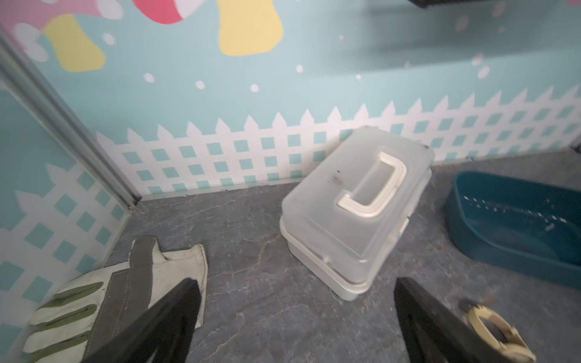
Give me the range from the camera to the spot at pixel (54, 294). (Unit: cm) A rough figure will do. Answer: 34 centimeters.
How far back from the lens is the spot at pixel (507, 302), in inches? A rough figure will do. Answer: 12 inches.
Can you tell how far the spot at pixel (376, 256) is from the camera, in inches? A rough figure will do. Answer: 10 inches.
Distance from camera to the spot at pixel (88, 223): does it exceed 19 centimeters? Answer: Yes.
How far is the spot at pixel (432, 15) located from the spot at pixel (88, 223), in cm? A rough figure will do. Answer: 74 centimeters.
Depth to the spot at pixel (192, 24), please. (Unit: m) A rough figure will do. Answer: 0.31 meters.
